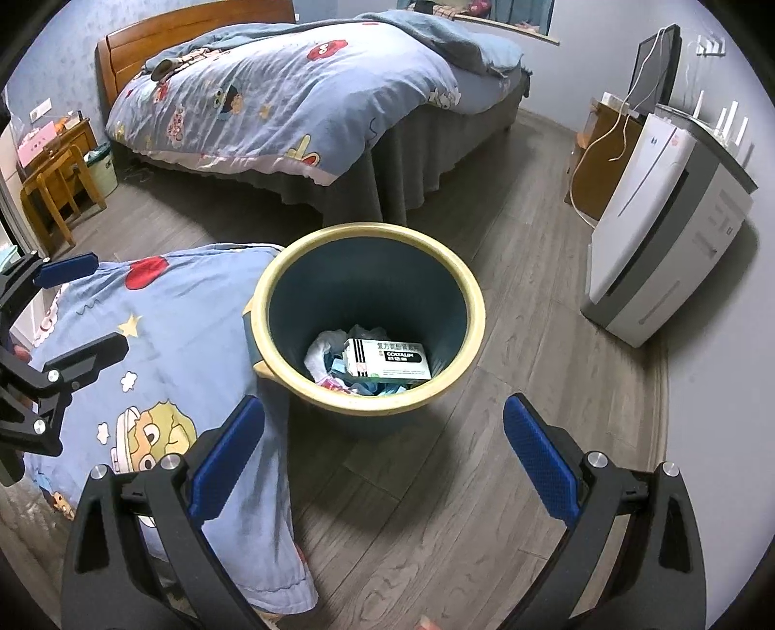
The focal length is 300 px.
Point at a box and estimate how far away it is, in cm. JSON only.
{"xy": [390, 361], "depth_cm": 45.3}
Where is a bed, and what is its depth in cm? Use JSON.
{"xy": [291, 92], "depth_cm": 39.2}
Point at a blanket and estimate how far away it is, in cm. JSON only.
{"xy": [160, 349], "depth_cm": 29.5}
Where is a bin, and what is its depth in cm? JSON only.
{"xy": [373, 315], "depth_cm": 50.2}
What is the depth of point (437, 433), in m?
0.50
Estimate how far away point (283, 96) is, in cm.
40.6
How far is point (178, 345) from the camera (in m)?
0.30
